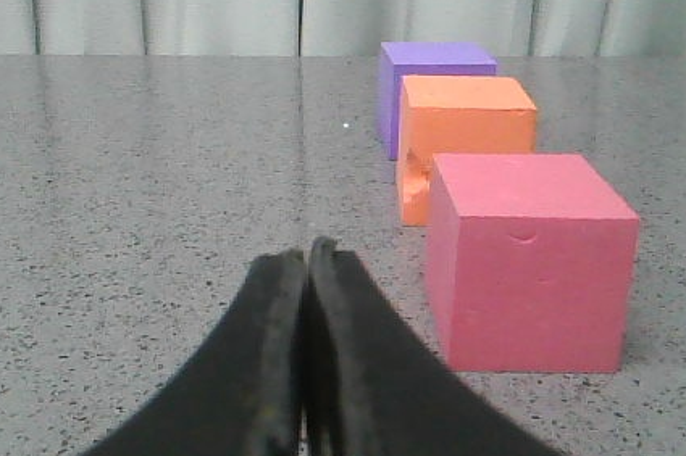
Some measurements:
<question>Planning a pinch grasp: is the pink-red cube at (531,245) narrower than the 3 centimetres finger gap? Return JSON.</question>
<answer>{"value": false}</answer>
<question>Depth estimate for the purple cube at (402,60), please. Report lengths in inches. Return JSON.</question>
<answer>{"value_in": 18.3}</answer>
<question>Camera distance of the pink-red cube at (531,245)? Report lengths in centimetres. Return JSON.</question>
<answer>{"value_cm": 26.3}</answer>
